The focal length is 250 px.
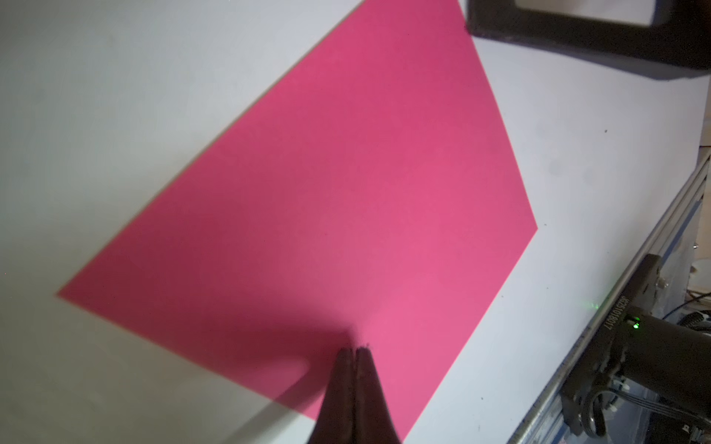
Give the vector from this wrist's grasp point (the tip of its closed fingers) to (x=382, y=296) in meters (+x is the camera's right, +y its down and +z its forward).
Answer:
(0.012, -0.021, 0.007)

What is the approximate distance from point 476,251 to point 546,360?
0.144m

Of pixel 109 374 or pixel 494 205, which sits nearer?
pixel 109 374

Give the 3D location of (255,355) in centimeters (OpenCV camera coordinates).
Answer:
(-3.2, 4.1, 8.1)

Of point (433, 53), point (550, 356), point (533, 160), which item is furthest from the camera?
point (550, 356)

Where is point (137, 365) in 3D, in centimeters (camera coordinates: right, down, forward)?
(-5.8, 3.6, 6.6)

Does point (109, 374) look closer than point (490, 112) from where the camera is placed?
Yes

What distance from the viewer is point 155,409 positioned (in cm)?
7.0

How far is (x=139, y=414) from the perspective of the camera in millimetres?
68

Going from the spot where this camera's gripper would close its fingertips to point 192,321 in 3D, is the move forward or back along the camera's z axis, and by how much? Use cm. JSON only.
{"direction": "back", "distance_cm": 2.5}

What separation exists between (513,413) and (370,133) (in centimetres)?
22.1

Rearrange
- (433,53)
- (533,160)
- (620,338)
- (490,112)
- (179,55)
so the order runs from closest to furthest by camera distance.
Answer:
(179,55), (433,53), (490,112), (533,160), (620,338)

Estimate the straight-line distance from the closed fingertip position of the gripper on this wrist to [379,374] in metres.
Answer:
0.022

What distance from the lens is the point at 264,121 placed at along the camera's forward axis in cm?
6.9

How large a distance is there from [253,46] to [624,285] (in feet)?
1.237

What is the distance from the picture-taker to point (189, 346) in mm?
71

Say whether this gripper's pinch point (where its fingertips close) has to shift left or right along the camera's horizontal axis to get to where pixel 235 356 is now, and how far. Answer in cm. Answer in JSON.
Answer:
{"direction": "left", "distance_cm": 3.8}

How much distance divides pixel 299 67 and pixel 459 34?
6.6cm

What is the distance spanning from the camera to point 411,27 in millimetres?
85

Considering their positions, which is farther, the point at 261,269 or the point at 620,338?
the point at 620,338

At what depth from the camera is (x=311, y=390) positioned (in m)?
0.094

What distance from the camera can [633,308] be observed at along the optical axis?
9.76 inches

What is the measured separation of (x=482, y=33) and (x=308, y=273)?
109 millimetres

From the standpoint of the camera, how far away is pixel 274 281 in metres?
0.080

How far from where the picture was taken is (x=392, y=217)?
97 millimetres

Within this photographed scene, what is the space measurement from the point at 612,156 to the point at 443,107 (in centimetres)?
18.1

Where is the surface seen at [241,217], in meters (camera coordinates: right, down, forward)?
(-0.032, -0.001, 0.071)
